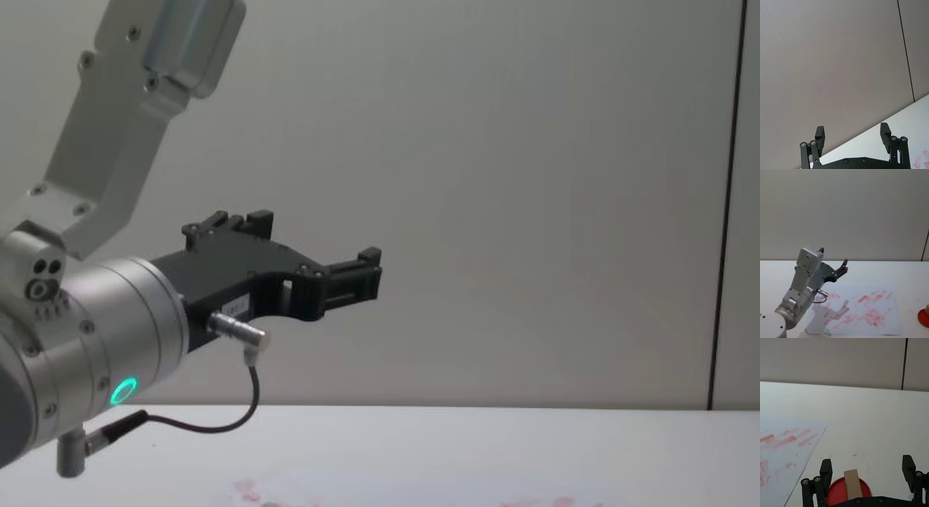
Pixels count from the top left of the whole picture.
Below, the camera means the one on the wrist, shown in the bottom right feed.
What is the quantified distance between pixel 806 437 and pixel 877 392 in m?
0.217

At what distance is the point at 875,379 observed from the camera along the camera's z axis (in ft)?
1.494

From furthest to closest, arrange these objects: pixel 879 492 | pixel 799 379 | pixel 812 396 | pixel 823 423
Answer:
pixel 799 379 > pixel 812 396 > pixel 823 423 > pixel 879 492

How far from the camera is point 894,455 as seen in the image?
12.01 inches

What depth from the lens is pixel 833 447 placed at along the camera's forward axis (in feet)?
1.100

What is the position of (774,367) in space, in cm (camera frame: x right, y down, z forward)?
(-21.1, -16.6, 53.1)

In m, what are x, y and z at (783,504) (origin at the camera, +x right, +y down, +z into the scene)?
(-0.091, 0.123, 0.267)

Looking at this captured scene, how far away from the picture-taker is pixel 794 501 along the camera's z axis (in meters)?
0.268

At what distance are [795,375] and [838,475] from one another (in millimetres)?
356

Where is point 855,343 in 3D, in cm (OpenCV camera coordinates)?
(2.7, -19.7, 41.5)

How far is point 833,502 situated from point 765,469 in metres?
0.148

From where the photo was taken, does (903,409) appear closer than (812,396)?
Yes

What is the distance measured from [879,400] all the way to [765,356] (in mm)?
360

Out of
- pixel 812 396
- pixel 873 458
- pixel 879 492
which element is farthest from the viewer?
pixel 812 396

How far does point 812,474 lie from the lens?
298 mm

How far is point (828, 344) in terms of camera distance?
438 mm

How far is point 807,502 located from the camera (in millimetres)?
137

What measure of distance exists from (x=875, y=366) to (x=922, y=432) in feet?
0.695

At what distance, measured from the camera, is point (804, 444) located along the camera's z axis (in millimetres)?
350

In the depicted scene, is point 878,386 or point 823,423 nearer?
point 823,423

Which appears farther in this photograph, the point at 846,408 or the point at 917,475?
the point at 846,408

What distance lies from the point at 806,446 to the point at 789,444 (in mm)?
35

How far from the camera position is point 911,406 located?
1.287 ft
